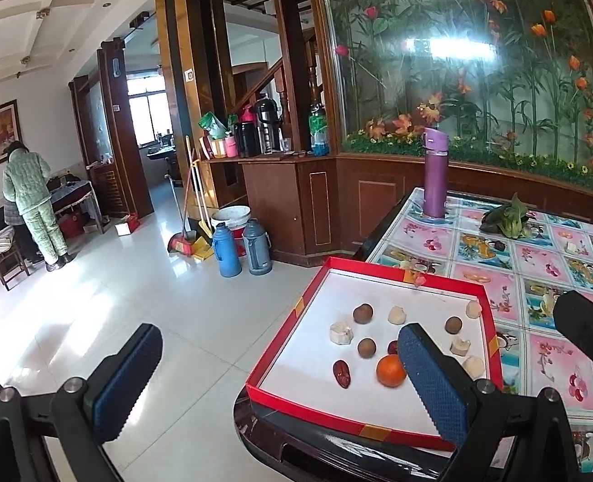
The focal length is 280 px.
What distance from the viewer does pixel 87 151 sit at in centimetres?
352.8

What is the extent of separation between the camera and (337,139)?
1598 millimetres

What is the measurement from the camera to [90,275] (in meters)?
2.050

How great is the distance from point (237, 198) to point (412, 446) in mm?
2284

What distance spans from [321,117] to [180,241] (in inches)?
60.54

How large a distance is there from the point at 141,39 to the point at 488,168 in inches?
182.95

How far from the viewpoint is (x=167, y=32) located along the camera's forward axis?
64.43 inches

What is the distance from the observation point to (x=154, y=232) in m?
2.793

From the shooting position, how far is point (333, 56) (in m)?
1.381

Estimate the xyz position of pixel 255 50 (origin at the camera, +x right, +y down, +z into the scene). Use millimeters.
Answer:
(-786, -3953, 4758)

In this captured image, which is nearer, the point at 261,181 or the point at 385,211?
the point at 385,211

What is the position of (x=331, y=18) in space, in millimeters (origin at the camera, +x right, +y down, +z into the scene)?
(231, -1330, 1272)

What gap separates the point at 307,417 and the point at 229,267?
5.550 feet

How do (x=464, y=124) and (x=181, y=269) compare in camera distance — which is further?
(x=181, y=269)

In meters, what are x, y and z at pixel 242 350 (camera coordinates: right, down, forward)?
(-0.264, 0.542, 1.297)

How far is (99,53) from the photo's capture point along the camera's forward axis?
231.9cm

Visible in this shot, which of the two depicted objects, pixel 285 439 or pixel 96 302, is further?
pixel 96 302

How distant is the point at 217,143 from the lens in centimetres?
187.4

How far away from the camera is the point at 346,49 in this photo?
1.338 metres

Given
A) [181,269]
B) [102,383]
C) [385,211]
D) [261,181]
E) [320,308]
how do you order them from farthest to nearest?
[181,269], [261,181], [385,211], [320,308], [102,383]

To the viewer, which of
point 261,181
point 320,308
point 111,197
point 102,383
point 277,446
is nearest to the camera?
point 102,383

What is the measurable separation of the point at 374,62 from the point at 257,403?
5.417ft

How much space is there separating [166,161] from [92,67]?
7.265 feet
